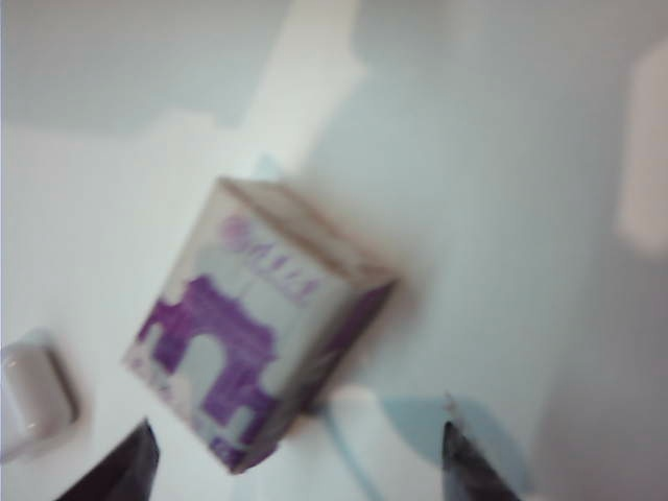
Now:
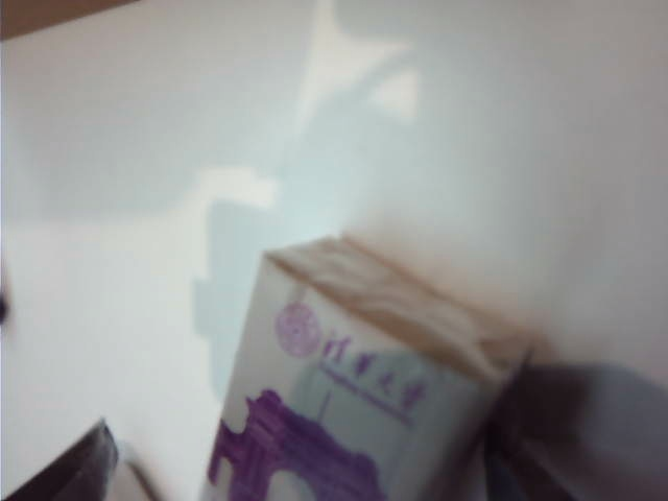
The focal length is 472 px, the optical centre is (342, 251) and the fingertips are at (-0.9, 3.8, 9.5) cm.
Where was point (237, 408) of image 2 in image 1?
[176, 287]
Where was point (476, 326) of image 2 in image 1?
[361, 257]
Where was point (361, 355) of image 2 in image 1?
[278, 257]
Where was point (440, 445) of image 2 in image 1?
[320, 322]
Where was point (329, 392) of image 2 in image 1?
[250, 280]
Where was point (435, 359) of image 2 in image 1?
[327, 265]
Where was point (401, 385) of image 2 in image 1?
[301, 280]
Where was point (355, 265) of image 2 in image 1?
[285, 202]
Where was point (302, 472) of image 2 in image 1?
[219, 336]
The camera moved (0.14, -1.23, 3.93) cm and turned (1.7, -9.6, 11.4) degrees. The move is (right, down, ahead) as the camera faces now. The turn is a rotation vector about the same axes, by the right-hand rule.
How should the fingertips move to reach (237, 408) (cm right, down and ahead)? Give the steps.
In image 1: (176, 287)
Lens distortion: small
With the camera's turn undone = (176, 287) rotated by (-1.7, 9.6, -11.4) degrees = (271, 323)
Shift in y = 323 - 408 = -85 px
Pixels from centre = 323 - 251 = 72 px
Depth = (focal length * move down - pixels from centre * move ahead) / shift = (472 * (-1.23) - 72 * 3.93) / (-85) = (-580.56 - 282.96) / (-85) = -863.52 / (-85) = 10.2 cm
Right of the camera = (x - centre x) * depth / focal length = (237 - 342) * 10.2 / 472 = -2.3 cm
Down from the camera = (y - centre y) * depth / focal length = (408 - 251) * 10.2 / 472 = 3.4 cm
Offset = (right, down, depth) - fingertips = (-2.3, 3.4, 10.2) - (-0.9, 3.8, 9.5) = (-1.4, -0.4, 0.7) cm
Would closing now pinch that exact spot? maybe
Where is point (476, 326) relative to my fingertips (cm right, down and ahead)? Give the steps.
In image 1: (361, 257)
Lens distortion: small
With the camera's turn undone = (361, 257) rotated by (-1.7, 9.6, -11.4) degrees = (443, 259)
Shift in y = 259 - 326 = -67 px
Pixels from centre = 259 - 251 = 8 px
Depth = (focal length * move down - pixels from centre * move ahead) / shift = (472 * (-1.23) - 8 * 3.93) / (-67) = (-580.56 - 31.44) / (-67) = -612 / (-67) = 9.1 cm
Right of the camera = (x - centre x) * depth / focal length = (476 - 342) * 9.1 / 472 = 2.6 cm
Down from the camera = (y - centre y) * depth / focal length = (326 - 251) * 9.1 / 472 = 1.4 cm
Offset = (right, down, depth) - fingertips = (2.6, 1.4, 9.1) - (-0.9, 3.8, 9.5) = (3.5, -2.4, -0.4) cm
Would closing now pinch that exact spot? no
